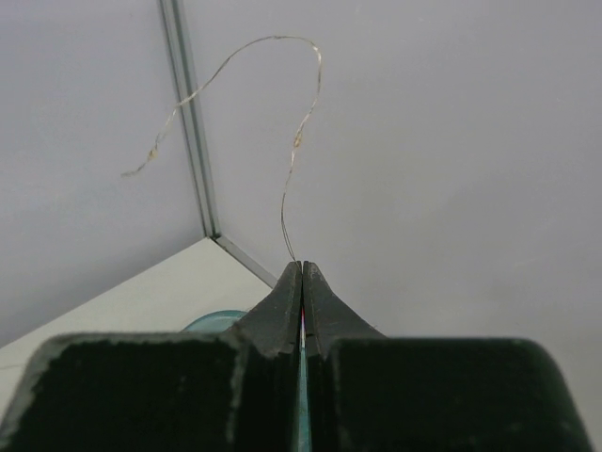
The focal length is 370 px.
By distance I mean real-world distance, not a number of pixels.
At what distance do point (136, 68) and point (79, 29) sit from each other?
0.092m

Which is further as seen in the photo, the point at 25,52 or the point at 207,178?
the point at 207,178

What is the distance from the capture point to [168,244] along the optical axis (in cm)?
79.8

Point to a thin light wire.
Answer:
(299, 141)

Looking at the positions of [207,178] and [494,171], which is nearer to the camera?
[494,171]

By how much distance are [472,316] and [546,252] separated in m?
0.124

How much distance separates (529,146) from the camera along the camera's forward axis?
30.1 cm

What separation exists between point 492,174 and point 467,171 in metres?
0.024

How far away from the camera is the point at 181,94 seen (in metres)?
0.649

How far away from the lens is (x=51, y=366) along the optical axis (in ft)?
0.106

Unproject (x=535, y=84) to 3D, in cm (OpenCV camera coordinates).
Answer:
(17.7, -11.1, 27.9)

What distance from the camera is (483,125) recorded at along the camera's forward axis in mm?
320

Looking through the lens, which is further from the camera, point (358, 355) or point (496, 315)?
point (496, 315)

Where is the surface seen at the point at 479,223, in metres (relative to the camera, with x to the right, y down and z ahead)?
(0.173, -0.005, 0.365)

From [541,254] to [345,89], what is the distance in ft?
0.853

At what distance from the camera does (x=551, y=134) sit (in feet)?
0.937

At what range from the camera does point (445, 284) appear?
0.430m

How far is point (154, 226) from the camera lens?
2.476ft
